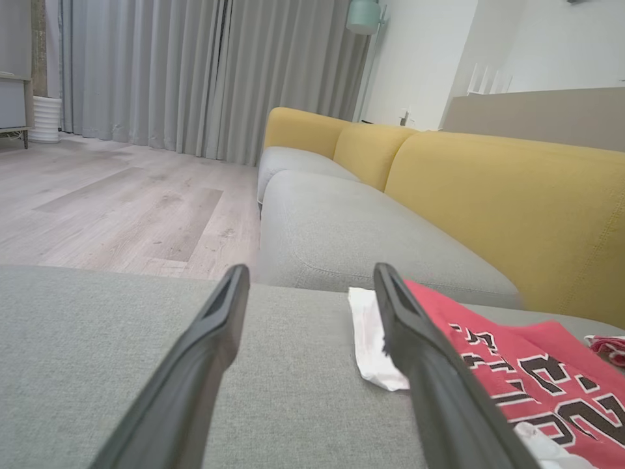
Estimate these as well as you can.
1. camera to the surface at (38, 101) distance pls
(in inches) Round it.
Roughly 92 inches from the viewpoint.
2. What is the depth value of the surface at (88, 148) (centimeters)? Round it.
Around 263 centimeters.
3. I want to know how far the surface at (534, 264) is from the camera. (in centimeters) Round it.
The depth is 74 centimeters.
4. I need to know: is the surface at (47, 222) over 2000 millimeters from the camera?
no
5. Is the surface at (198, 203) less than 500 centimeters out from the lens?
yes
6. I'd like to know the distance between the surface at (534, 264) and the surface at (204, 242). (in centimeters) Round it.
Around 118 centimeters, point to point.
